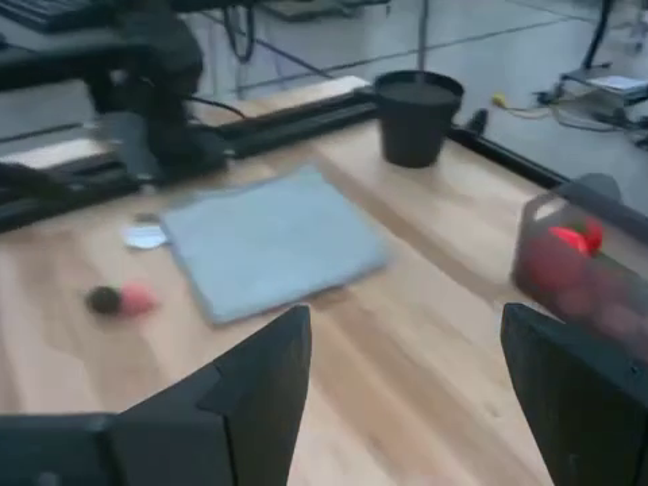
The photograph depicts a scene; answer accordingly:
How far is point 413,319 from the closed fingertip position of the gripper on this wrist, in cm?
29.3

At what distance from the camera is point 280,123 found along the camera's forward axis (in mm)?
660

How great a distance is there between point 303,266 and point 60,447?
15.49 inches

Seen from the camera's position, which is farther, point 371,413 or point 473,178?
point 473,178

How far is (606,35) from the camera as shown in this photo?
10.810 ft

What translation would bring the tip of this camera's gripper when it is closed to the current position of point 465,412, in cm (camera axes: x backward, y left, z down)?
(-21.3, -8.5, 10.9)

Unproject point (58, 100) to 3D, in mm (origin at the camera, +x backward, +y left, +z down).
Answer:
(-2832, 1611, -871)

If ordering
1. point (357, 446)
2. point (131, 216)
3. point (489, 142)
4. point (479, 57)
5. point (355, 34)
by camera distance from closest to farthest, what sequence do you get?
point (357, 446)
point (131, 216)
point (489, 142)
point (479, 57)
point (355, 34)

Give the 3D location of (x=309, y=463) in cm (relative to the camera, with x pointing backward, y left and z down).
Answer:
(-29.6, 0.9, 14.8)

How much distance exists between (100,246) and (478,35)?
428.7 centimetres

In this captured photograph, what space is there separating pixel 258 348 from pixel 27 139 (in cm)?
292.8

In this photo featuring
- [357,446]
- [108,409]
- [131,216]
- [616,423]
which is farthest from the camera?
[131,216]

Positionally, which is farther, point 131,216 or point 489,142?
point 489,142

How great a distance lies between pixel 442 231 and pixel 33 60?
711 mm

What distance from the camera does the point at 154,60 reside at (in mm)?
473

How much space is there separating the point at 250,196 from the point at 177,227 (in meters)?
0.090

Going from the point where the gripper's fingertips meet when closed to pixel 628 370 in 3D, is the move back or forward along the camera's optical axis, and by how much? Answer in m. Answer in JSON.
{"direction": "back", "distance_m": 0.043}

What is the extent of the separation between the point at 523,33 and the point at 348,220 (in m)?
4.526

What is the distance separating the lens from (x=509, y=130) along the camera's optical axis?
8.616 ft

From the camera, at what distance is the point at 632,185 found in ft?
6.985

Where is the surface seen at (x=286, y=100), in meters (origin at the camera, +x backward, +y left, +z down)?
(-0.731, 0.059, -0.234)

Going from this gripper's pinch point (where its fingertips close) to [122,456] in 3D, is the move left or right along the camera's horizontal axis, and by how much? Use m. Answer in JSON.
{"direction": "left", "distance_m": 0.038}

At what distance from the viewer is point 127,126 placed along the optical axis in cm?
61.7

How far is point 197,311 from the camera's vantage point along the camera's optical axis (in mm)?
403

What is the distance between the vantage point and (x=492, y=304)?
401mm

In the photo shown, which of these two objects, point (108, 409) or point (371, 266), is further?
point (371, 266)

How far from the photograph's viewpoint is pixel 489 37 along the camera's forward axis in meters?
3.996
